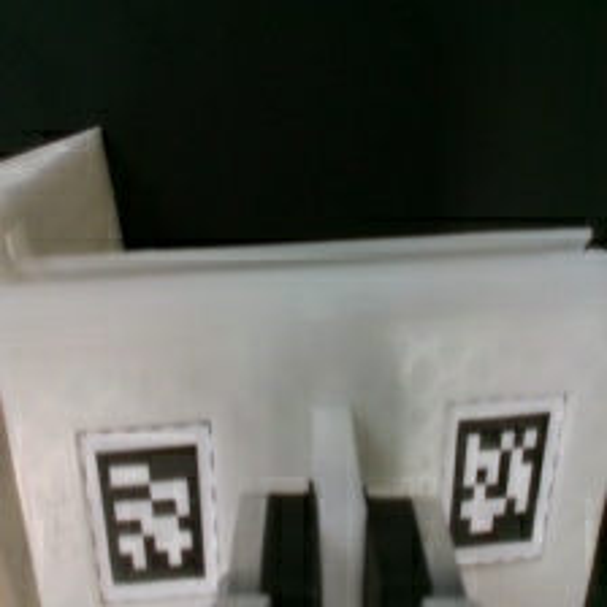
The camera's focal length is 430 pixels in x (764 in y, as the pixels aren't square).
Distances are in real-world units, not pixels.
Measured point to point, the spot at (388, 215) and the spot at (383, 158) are one centimetre apart.
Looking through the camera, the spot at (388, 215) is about fourteen centimetres away.
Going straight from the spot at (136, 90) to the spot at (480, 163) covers eleven centimetres.
